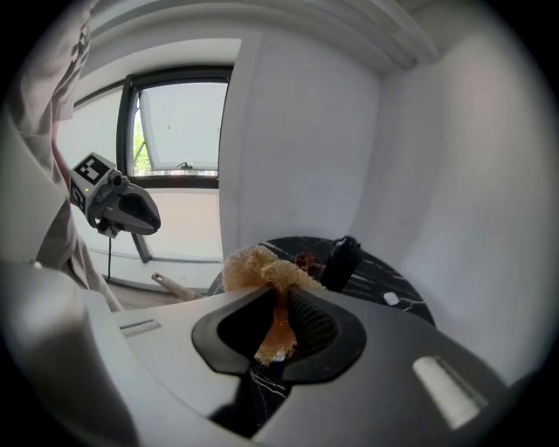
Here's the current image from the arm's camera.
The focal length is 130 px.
the spot at pixel x=200, y=152 depth value: 966 mm
depth at the spot at pixel x=336, y=136: 746 mm
d_depth(the spot at pixel x=158, y=246, the spot at pixel x=293, y=114): 461 mm
